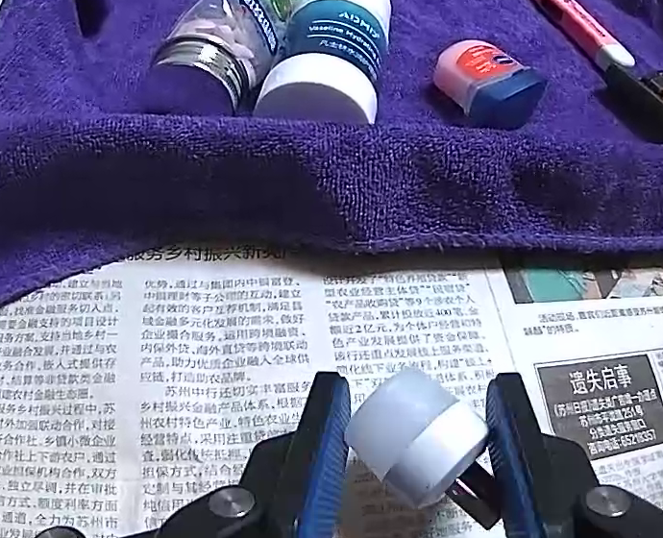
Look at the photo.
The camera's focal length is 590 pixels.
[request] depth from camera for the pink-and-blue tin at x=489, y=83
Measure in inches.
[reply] The estimated depth of the pink-and-blue tin at x=489, y=83 from the camera is 7.6 inches.
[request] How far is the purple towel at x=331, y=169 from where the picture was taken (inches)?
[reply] The purple towel at x=331, y=169 sits 5.7 inches from the camera.
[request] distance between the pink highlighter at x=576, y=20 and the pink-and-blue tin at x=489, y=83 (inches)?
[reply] The segment joining the pink highlighter at x=576, y=20 and the pink-and-blue tin at x=489, y=83 has a length of 4.1 inches.
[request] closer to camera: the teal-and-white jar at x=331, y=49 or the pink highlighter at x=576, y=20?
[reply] In this photo, of the teal-and-white jar at x=331, y=49 and the pink highlighter at x=576, y=20, the one closer to the camera is the teal-and-white jar.
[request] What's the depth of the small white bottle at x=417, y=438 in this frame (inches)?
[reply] The picture puts the small white bottle at x=417, y=438 at a depth of 4.1 inches.
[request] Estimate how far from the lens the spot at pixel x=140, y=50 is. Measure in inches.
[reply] From where the picture was taken, the spot at pixel x=140, y=50 is about 8.1 inches away.
